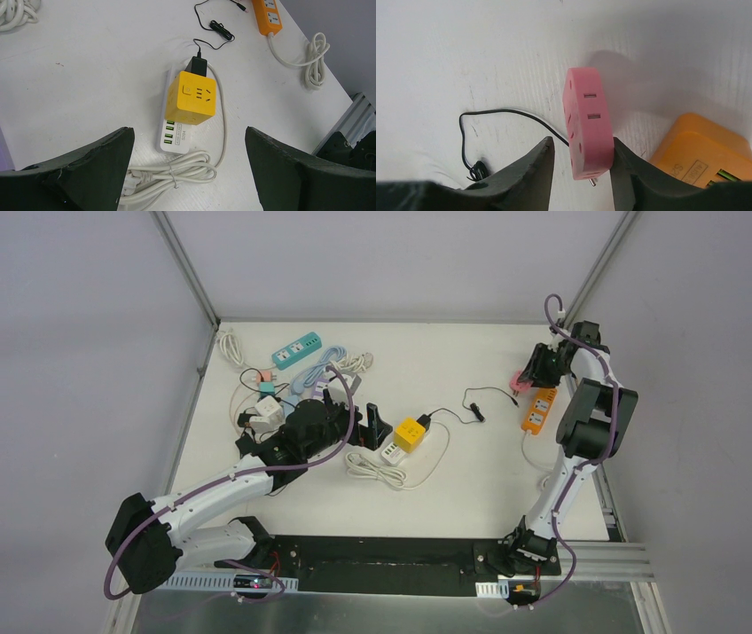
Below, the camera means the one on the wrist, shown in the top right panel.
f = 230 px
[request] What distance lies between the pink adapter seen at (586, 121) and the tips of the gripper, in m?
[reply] 0.027
